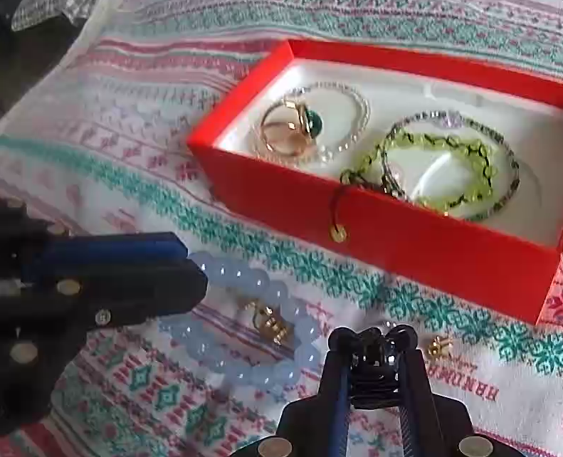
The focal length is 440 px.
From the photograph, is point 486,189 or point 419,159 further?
point 419,159

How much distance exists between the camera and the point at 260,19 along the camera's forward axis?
0.338 meters

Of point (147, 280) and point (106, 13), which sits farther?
point (106, 13)

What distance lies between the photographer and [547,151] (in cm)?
16.2

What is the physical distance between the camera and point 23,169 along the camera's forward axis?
1.221 ft

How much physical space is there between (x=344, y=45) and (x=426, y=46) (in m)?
0.076

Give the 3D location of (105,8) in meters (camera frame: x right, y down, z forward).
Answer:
(-0.334, -0.388, 0.677)

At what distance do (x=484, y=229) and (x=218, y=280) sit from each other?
0.467 ft

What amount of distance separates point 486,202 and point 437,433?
11.3cm

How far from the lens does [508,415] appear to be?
0.141 meters

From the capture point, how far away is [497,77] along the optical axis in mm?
179

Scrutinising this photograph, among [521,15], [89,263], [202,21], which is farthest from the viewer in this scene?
[202,21]

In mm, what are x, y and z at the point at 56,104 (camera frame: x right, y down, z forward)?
(-240, -128, 404)

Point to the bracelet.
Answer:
[260, 324]

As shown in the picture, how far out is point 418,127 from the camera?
0.197 meters

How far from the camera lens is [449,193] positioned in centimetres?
17.2

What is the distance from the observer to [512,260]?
133 millimetres

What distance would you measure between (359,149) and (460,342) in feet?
0.323
